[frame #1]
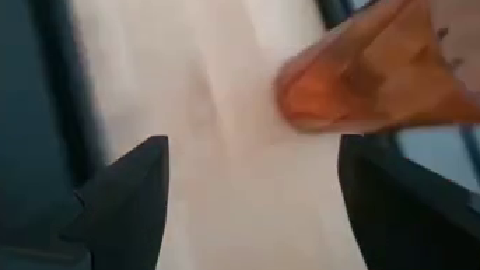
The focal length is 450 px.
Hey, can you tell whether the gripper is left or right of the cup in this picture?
left
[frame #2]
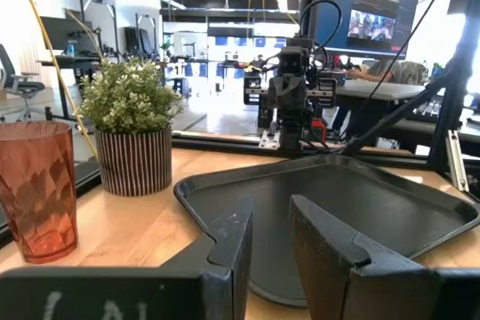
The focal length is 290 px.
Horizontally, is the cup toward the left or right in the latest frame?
left
